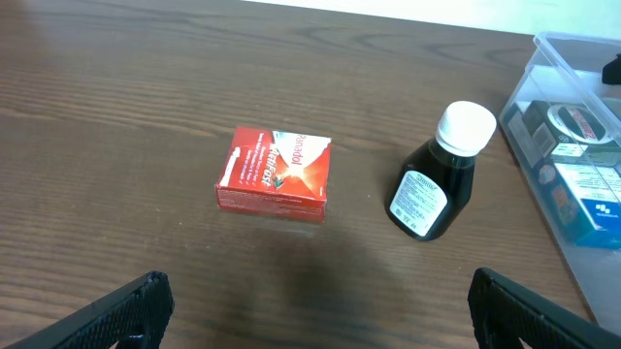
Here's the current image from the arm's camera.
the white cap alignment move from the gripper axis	right 90 millimeters, then up 17 millimeters
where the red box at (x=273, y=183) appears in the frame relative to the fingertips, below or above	above
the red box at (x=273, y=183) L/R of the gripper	left
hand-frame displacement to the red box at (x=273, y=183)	left 30 millimeters, then down 40 millimeters, then forward 144 millimeters
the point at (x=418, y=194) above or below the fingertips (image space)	above
